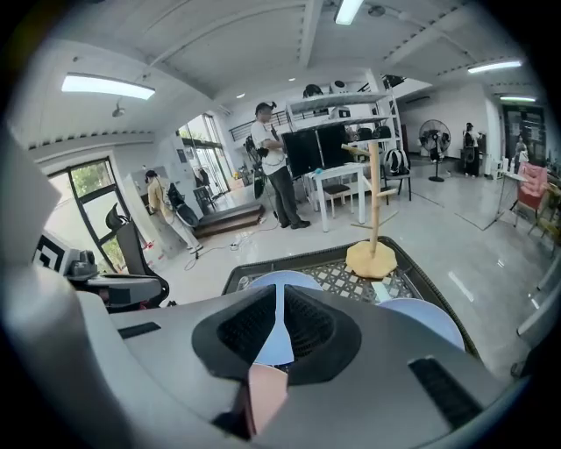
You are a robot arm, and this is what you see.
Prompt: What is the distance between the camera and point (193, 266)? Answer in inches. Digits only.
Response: 69.3

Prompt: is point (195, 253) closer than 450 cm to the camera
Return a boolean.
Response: true

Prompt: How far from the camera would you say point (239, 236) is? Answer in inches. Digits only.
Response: 88.0

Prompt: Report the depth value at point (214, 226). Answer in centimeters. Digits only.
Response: 272.6

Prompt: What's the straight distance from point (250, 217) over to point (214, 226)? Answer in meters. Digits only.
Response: 0.883

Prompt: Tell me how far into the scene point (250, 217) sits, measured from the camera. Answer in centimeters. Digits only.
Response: 259.6

